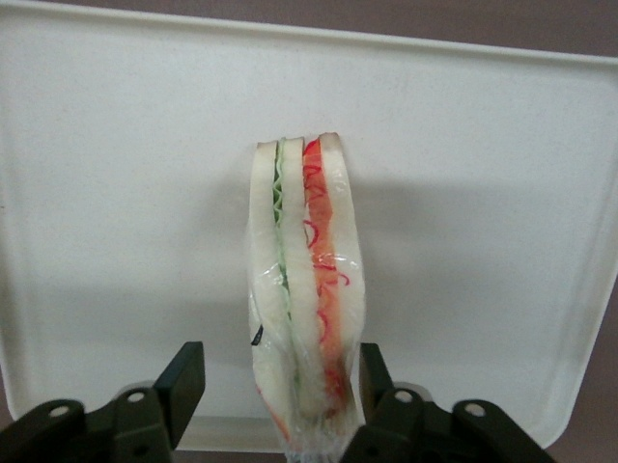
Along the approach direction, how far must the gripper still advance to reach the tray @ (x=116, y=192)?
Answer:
approx. 6.2 cm
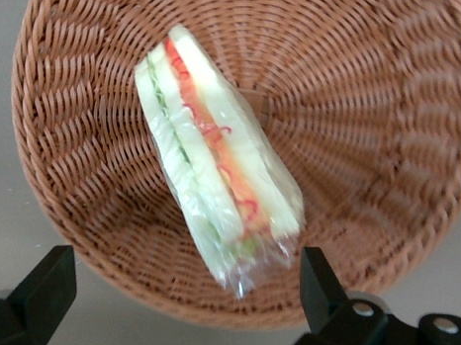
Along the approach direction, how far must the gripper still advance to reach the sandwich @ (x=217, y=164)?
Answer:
approx. 4.1 cm
